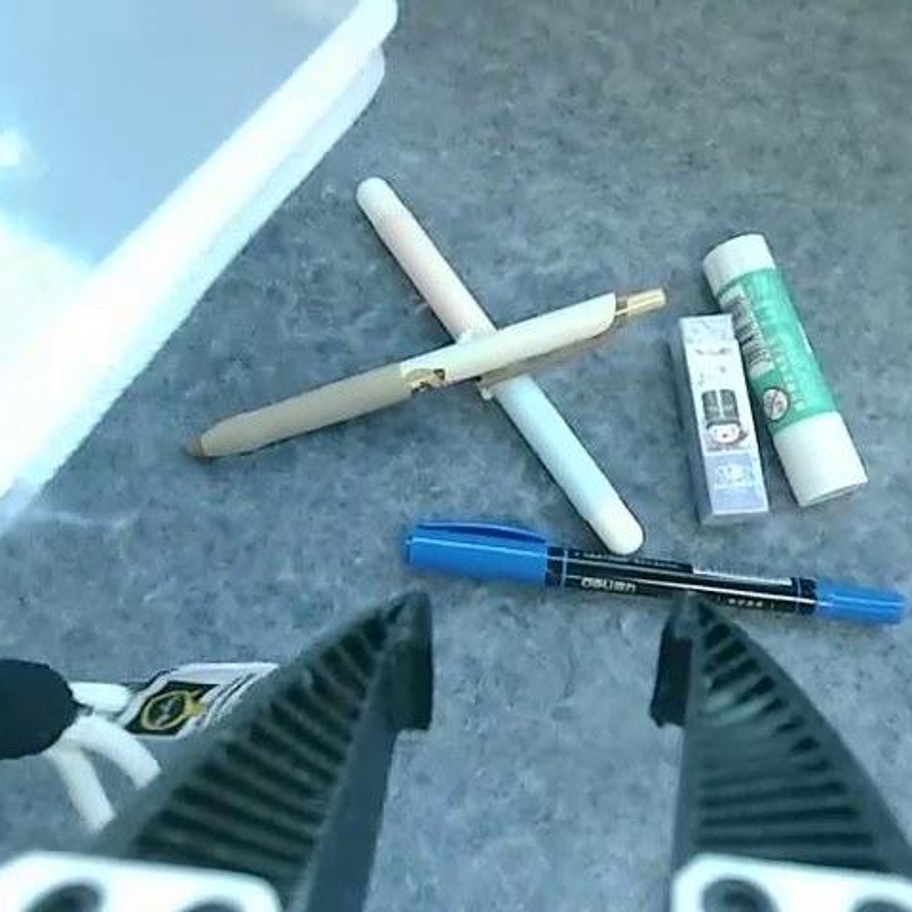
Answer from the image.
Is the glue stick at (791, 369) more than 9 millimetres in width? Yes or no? yes
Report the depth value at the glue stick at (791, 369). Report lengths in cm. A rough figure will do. That's 25 centimetres.
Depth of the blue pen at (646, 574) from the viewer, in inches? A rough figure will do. Around 9 inches.
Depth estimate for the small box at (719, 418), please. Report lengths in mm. Its depth is about 244 millimetres.
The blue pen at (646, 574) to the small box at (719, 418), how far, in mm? That's roughly 49 millimetres.
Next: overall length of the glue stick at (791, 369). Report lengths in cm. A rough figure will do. I'd put the glue stick at (791, 369) at 8 centimetres.
